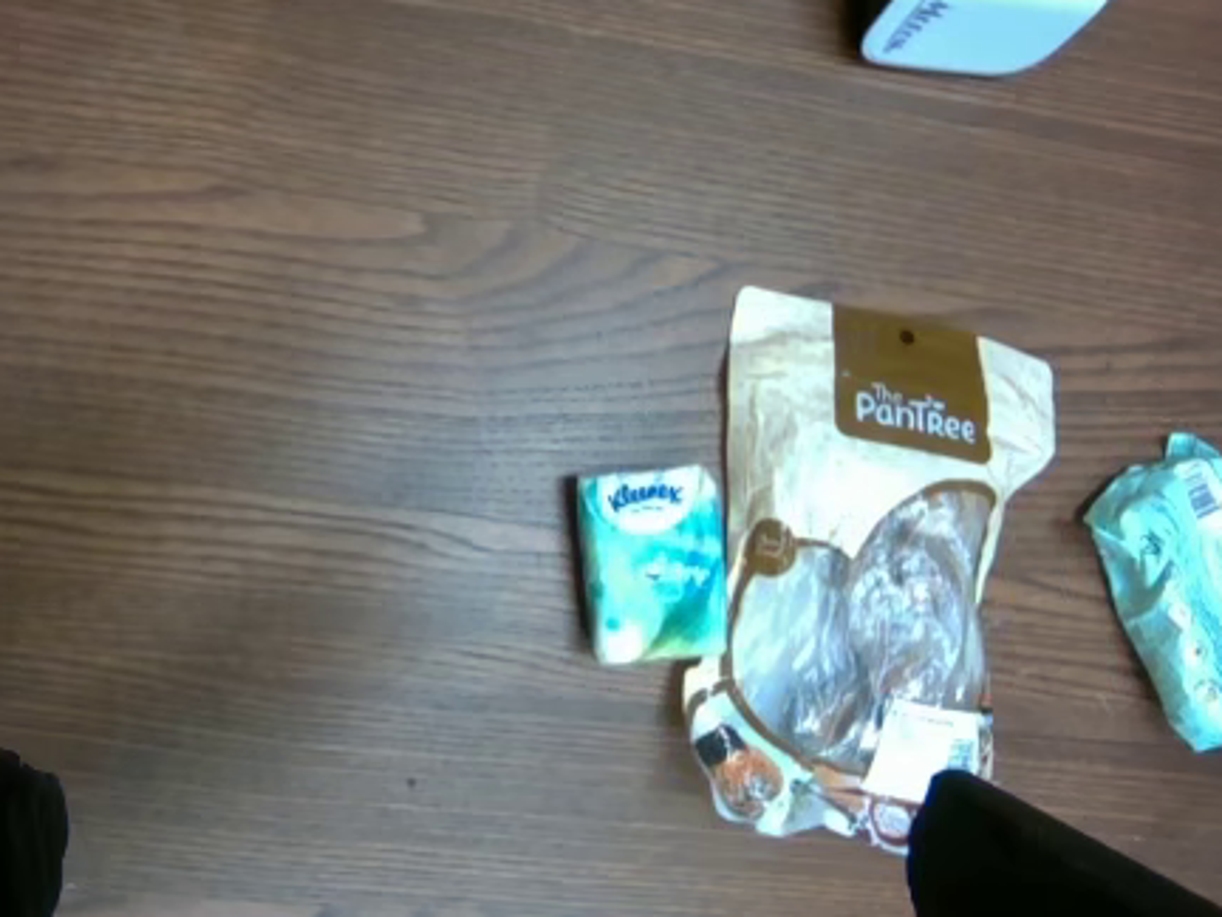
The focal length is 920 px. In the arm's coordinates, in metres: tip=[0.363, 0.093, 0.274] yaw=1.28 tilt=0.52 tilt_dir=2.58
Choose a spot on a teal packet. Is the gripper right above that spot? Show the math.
Teal packet: pixel (1203, 601)
Where the gripper would land: (368, 593)
Offset right in the picture: about 0.361 m
Offset up in the picture: about 0.000 m
Picture right, in the arm's axes = (cos(yaw), sin(yaw)) = (cos(1.28), sin(1.28)) = (0.287, 0.958)
Picture up, in the arm's axes = (-sin(yaw), cos(yaw)) = (-0.958, 0.287)
Move = offset right * picture right + offset up * picture up = 0.361 * (0.287, 0.958) + 0.000 * (-0.958, 0.287) = (0.104, 0.346) m
New position = tip + move = (0.363, 0.093) + (0.104, 0.346) = (0.467, 0.439) m
Distance to move = sqrt(0.104^2 + 0.346^2) = 0.361 m
Lined up (within 0.02 m)? 0.361 >= 0.02, so no
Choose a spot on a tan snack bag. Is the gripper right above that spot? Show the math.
Tan snack bag: pixel (889, 408)
Where the gripper would land: (368, 593)
Offset right in the picture: about 0.214 m
Offset up in the picture: about 0.080 m
Picture right, in the arm's axes = (cos(yaw), sin(yaw)) = (cos(1.28), sin(1.28)) = (0.287, 0.958)
Picture up, in the arm's axes = (-sin(yaw), cos(yaw)) = (-0.958, 0.287)
Move = offset right * picture right + offset up * picture up = 0.214 * (0.287, 0.958) + 0.080 * (-0.958, 0.287) = (-0.015, 0.228) m
New position = tip + move = (0.363, 0.093) + (-0.015, 0.228) = (0.348, 0.321) m
Distance to move = sqrt((-0.015)^2 + 0.228^2) = 0.228 m
Lined up (within 0.02 m)? 0.228 >= 0.02, so no
